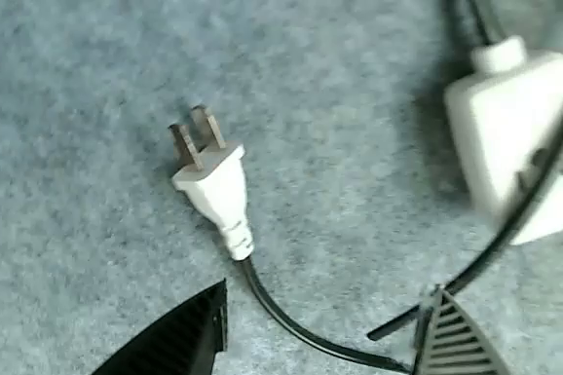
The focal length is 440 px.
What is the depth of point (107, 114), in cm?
14.4
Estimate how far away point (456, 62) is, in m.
0.129
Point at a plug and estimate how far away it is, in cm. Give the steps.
Position in the image: (210, 175)
Edge pixels: (192, 204), (241, 165)
Apparent span = √((241 − 192)² + (204 − 165)²) = 63 px
True span ≈ 1.9 cm
Distance from the camera = focal length × true span ÷ apparent span = 440 × 1.9 ÷ 63 = 13.3 cm
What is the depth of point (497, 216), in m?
0.130
